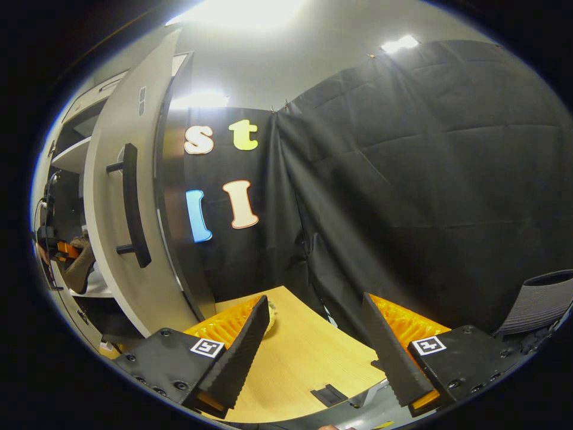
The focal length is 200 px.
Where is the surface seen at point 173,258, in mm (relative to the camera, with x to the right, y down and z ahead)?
(-239, 100, 336)

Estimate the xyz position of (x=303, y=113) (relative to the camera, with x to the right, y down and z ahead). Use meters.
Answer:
(0.083, -0.725, 1.036)

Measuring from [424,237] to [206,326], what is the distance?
0.669m

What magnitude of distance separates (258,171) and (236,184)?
196mm

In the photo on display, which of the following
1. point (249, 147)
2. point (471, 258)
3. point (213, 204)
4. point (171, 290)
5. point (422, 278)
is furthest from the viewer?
point (249, 147)

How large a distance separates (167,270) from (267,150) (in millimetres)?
1155

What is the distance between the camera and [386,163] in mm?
618

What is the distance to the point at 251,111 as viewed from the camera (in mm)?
1244

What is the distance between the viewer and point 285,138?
48.43 inches

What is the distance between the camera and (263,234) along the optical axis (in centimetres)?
116.7

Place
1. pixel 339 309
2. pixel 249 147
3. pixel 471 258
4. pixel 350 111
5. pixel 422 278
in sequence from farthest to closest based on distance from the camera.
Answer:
1. pixel 249 147
2. pixel 339 309
3. pixel 350 111
4. pixel 422 278
5. pixel 471 258

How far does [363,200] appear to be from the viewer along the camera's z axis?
73.1cm

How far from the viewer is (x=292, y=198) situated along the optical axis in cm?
118.1

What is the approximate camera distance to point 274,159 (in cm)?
125.6

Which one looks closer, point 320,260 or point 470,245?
point 470,245

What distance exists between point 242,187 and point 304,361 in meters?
1.035

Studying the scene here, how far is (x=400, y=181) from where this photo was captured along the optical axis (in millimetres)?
578

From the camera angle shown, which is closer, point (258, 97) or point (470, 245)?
point (470, 245)

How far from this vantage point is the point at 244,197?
3.682 feet

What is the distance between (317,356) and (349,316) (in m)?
0.506

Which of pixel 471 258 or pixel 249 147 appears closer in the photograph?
pixel 471 258

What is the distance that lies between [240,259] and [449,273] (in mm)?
1021

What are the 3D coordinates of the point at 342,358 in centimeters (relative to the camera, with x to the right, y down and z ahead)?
(12.5, 42.2, 33.8)
